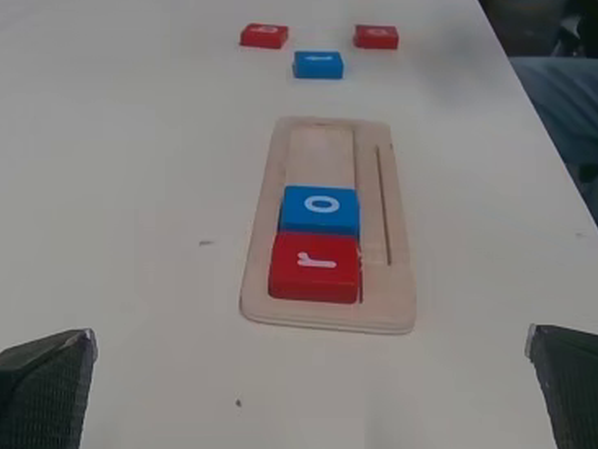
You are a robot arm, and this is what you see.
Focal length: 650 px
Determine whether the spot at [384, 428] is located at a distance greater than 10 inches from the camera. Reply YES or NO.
NO

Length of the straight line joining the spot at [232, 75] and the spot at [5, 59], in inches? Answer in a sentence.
They're about 6.3 inches apart.

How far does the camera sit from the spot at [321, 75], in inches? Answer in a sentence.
Its depth is about 17.3 inches.

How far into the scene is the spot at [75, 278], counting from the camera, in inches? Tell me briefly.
9.3 inches from the camera.

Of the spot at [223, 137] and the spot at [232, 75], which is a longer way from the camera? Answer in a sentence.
The more distant is the spot at [232, 75].

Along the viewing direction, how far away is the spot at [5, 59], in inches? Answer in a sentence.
It's roughly 17.4 inches from the lens.

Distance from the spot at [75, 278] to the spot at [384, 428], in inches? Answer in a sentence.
It comes to 5.0 inches.

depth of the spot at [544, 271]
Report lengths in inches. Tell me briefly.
Estimated at 10.2 inches.

